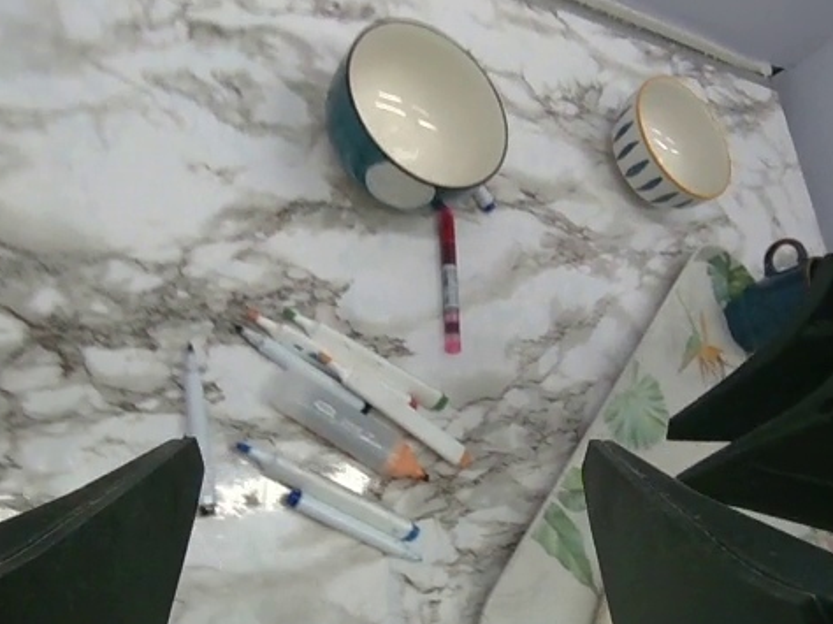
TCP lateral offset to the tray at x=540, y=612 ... 8 centimeters right.
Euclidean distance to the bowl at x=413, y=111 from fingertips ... 35 centimeters.
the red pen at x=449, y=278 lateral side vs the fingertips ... Right.
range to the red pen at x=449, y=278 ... 45 centimeters.
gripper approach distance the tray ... 7 centimeters.
